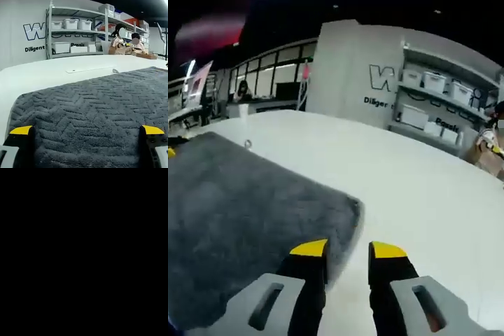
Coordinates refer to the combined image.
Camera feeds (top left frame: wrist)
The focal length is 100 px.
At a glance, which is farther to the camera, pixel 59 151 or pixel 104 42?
pixel 104 42

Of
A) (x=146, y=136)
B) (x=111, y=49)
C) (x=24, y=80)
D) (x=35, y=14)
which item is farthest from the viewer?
(x=35, y=14)

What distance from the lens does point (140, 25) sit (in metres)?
3.80

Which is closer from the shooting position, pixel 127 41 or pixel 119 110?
pixel 119 110

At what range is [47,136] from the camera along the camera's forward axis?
0.339 ft

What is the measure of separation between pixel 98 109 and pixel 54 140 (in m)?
0.09

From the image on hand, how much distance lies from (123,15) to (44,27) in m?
3.47

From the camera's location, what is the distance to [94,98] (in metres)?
0.19

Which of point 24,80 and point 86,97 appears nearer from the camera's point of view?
point 86,97

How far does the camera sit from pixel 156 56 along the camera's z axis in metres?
1.20

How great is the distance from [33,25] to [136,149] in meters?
2.79

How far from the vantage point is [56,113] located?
0.15m

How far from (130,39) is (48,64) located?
11.178ft

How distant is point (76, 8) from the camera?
1.78m

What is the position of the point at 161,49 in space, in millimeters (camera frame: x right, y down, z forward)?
(4566, -2045, 4128)

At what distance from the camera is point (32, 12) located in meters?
1.75

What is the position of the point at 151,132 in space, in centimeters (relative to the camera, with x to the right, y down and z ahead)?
(7.5, 5.4, 7.9)

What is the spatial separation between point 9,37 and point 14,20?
477mm

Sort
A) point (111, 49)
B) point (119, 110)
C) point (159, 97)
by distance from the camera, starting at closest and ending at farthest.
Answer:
point (119, 110) < point (159, 97) < point (111, 49)

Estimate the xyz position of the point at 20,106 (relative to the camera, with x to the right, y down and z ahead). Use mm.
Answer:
(-127, 44, 160)

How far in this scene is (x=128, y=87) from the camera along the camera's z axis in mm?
240

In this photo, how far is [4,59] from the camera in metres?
1.76

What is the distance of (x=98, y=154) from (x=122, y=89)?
0.590 ft
